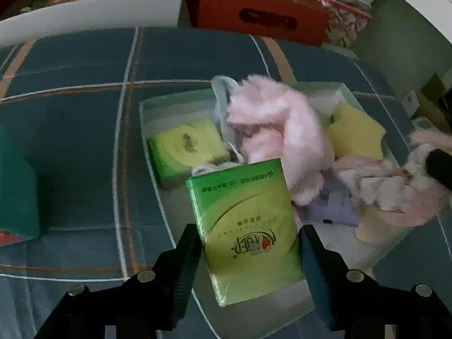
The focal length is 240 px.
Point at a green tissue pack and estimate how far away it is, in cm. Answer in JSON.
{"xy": [249, 225], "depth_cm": 10.7}
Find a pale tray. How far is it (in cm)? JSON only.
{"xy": [148, 102], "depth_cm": 22.0}
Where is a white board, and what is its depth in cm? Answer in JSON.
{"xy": [87, 15], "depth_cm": 29.6}
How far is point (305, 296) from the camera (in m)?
0.204
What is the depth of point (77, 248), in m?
0.164
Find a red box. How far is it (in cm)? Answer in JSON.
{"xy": [255, 3], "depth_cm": 44.0}
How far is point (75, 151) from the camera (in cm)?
20.2
